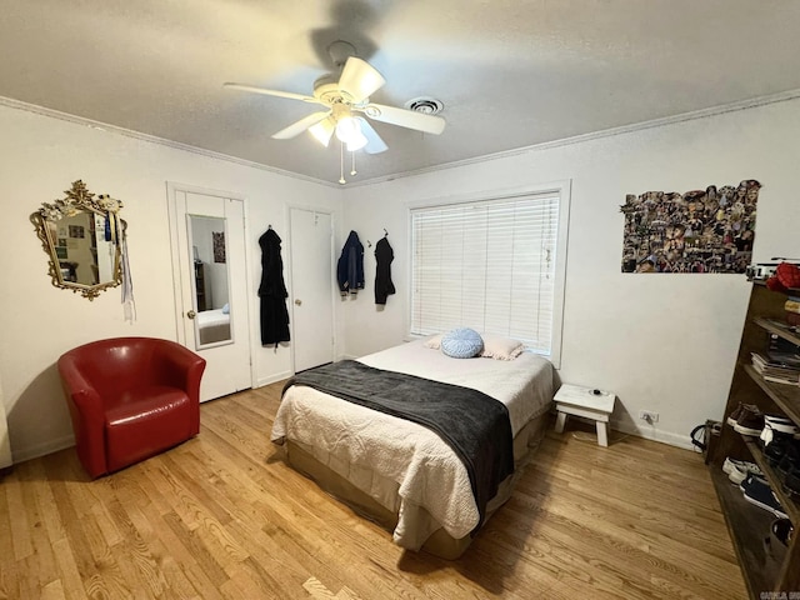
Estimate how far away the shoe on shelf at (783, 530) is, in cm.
159.4
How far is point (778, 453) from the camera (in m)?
1.610
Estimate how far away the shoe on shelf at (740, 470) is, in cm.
206.7
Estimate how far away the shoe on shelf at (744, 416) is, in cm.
206.4
